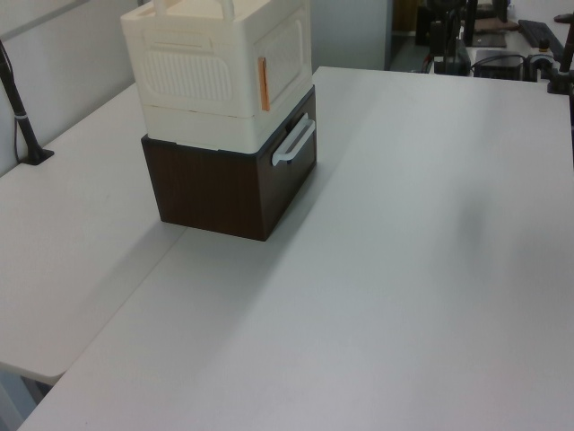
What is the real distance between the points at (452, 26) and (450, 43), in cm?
9.2
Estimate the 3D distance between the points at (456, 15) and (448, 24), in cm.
4.0
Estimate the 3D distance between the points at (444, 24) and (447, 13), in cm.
3.3
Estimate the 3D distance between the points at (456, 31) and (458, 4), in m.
0.10
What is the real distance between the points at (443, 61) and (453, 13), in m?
0.09
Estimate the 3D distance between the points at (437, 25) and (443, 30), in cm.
1.4
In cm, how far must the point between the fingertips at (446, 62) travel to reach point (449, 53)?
4.3
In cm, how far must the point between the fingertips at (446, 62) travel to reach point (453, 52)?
4.4
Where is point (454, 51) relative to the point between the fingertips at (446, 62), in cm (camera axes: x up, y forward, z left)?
2.9, 2.4, -2.4
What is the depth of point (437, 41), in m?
1.05
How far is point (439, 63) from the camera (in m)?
1.06
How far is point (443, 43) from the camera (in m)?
1.02
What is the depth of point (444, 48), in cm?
102.2
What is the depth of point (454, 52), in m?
1.13
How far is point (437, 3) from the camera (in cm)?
101.5
